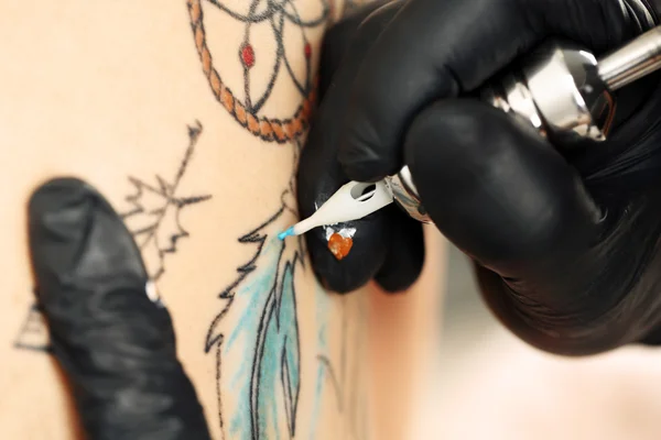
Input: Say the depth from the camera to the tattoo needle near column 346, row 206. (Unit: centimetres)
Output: 26cm
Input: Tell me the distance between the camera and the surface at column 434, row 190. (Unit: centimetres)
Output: 22cm
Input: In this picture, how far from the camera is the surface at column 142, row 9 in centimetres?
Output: 21cm
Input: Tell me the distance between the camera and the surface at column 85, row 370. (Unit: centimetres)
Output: 20cm
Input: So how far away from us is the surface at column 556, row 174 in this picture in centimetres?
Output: 22cm
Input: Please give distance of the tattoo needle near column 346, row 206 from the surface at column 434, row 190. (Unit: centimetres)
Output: 4cm
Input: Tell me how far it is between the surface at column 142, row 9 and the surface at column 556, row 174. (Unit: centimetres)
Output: 11cm
